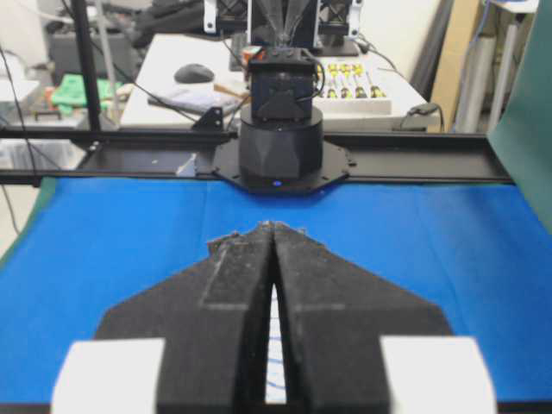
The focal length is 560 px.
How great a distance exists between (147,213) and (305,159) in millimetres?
230

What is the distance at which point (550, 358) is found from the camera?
511 millimetres

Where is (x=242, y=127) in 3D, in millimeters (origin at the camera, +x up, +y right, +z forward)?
(123, -42, 787)

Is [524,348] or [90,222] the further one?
[90,222]

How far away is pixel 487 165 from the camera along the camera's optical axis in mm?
877

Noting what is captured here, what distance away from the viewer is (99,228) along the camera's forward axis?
69.3 centimetres

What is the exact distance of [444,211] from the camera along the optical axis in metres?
0.740

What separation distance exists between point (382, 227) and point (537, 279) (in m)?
0.185

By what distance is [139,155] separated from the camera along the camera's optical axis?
88.6 centimetres

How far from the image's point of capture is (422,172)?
85.2cm

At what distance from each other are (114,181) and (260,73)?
26.0 cm

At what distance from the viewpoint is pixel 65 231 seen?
68.6 cm

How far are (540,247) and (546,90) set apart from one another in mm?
228

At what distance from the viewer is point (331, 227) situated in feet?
2.295

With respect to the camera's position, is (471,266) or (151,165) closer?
(471,266)

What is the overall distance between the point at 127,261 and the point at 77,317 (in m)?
0.100

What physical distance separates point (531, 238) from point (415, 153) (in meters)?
0.273

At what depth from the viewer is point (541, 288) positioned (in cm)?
60.1

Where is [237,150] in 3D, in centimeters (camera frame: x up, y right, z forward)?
(10.0, -5.4, 87.0)

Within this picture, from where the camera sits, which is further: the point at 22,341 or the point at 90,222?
the point at 90,222

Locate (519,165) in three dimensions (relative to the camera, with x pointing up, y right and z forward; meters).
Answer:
(0.072, 0.357, 0.809)
